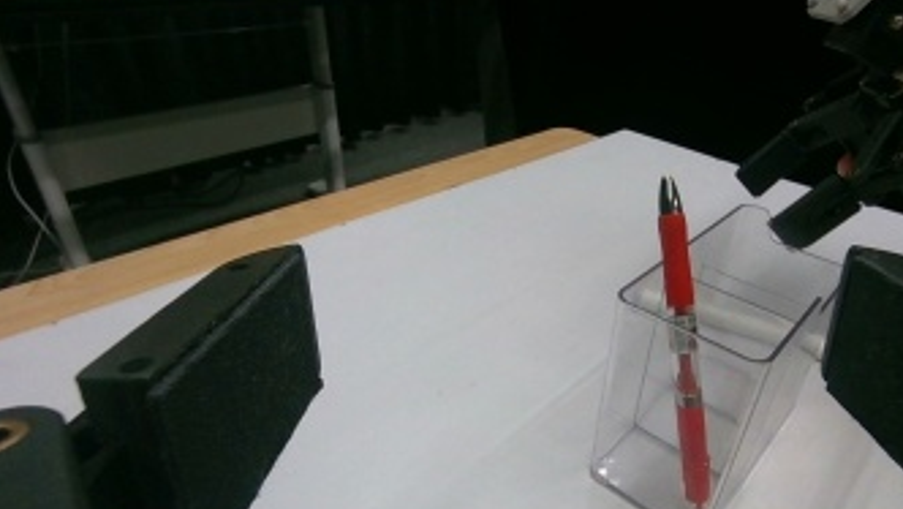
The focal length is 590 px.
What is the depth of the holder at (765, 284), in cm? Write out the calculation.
Actual size ≈ 15.1 cm
Opposite edges: (615, 489), (776, 243)
Size in the image = √((776 - 615)² + (489 - 243)²) = 294 px
Depth = focal length · actual size / size in the image = 590 · 15.1 / 294 = 30.3 cm
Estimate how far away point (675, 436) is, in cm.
23.7
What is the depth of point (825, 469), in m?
0.295
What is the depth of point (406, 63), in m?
2.467
